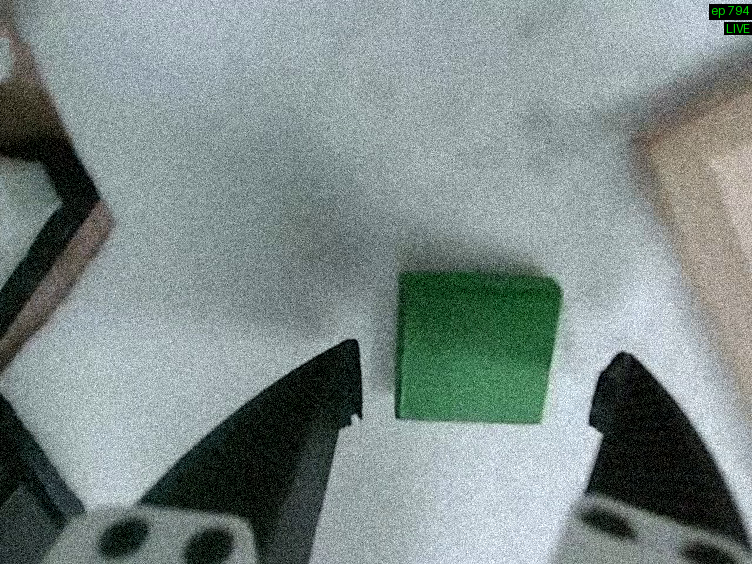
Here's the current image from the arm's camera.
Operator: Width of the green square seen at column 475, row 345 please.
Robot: 35 mm.
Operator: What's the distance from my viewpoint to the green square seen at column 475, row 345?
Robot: 118 mm.
